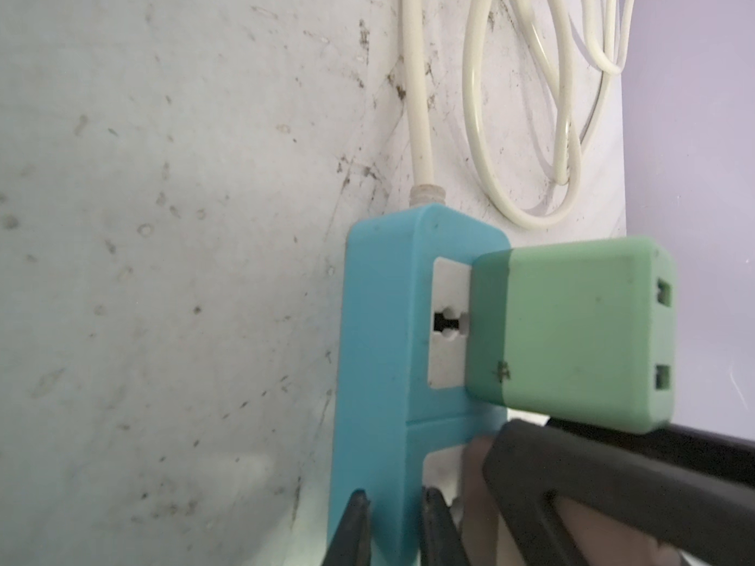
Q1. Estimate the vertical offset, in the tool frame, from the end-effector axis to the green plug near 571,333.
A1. Up: 4.2 centimetres.

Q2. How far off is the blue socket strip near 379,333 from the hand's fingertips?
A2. Approximately 4.4 centimetres.

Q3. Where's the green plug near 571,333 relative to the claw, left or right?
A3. Right.

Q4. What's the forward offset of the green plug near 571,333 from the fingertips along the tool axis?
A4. Approximately 1.4 centimetres.

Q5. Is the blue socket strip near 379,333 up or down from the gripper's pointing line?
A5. Up.

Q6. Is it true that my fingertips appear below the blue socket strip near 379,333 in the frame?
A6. Yes.

